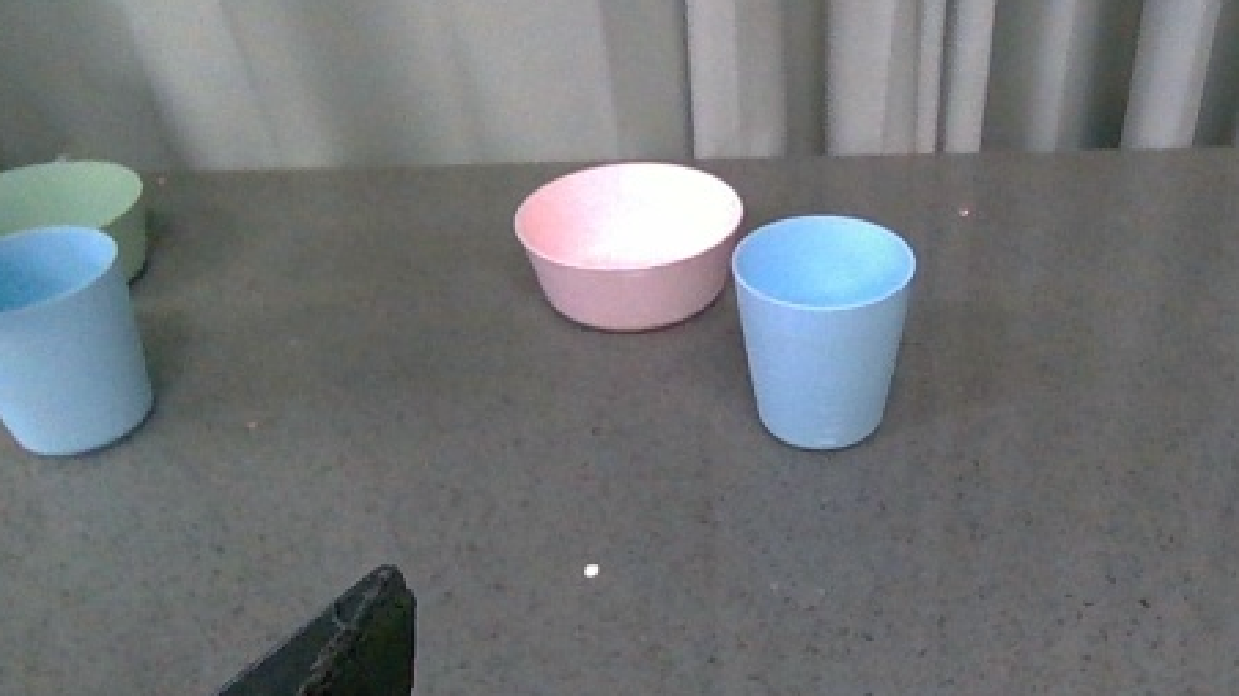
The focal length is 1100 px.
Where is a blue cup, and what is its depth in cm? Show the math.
Pixel: (820, 280)
Endpoints: (823, 217), (823, 448)
Size in the image = 448 − 217 = 231 px
Physical size ≈ 10.3 cm
Distance from the camera = focal length × physical size / size in the image = 1100 × 10.3 / 231 = 49.0 cm
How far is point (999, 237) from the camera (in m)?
0.65
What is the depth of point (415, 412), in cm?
50.7
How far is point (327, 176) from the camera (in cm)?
72.4
